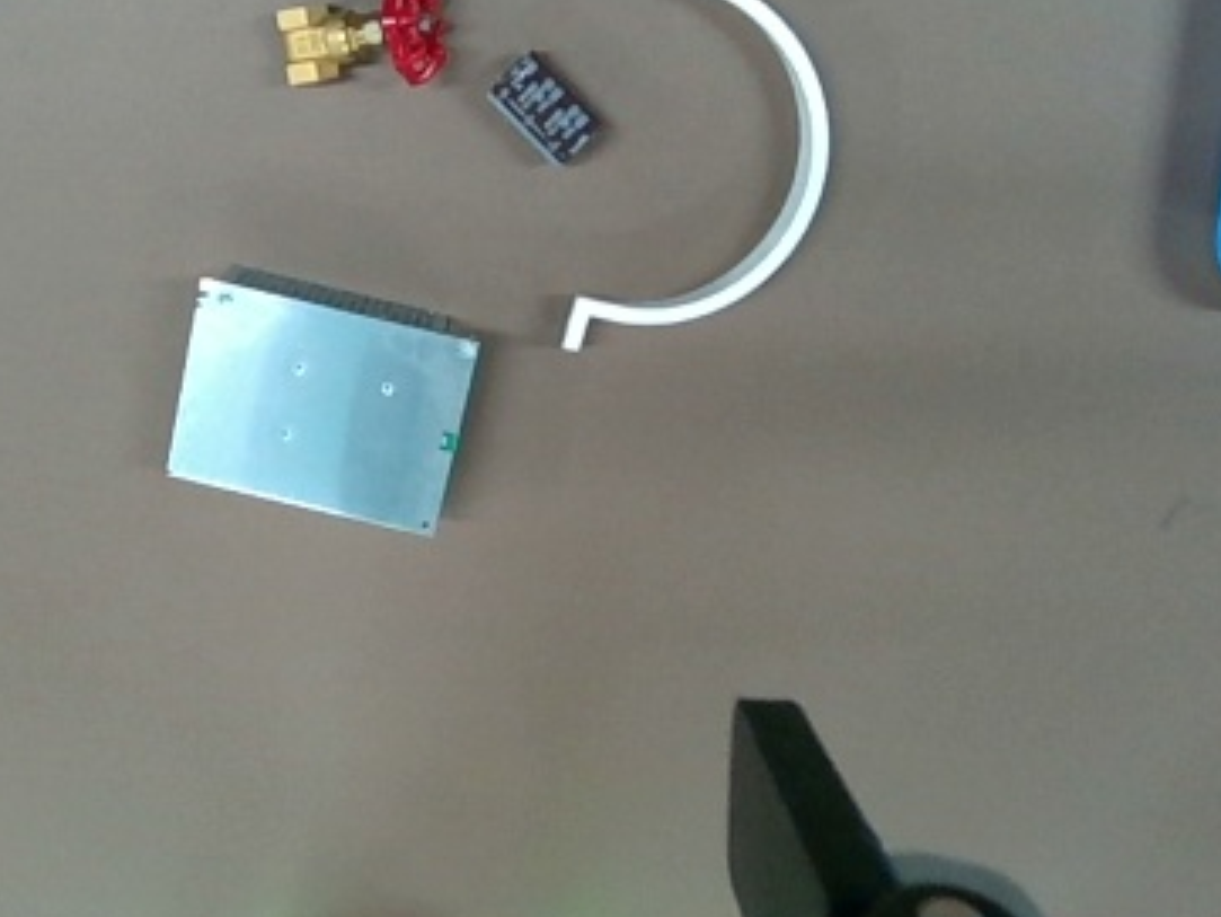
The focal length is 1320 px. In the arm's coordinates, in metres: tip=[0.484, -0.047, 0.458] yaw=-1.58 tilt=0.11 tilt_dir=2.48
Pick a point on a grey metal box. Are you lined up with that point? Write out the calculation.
Grey metal box: at (323, 397)
Going straight down, the gripper lands at: (472, 232)
Gap right in the image ≈ -0.068 m
Gap up in the image ≈ -0.072 m
Image right, in the arm's axes = (cos(yaw), sin(yaw)) = (cos(-1.58), sin(-1.58)) = (-0.009, -1.000)
Image up, in the arm's axes = (-sin(yaw), cos(yaw)) = (1.000, -0.009)
Move = gap right × image right + gap up × image up = -0.068 × (-0.009, -1.000) + (-0.072) × (1.000, -0.009) = (-0.071, 0.069) m
New position = tip + move = (0.484, -0.047) + (-0.071, 0.069) = (0.413, 0.022) m
Distance to move = √((-0.071)² + 0.069²) = 0.099 m
Lined up (within 0.02 m)? 0.099 ≥ 0.02, so no
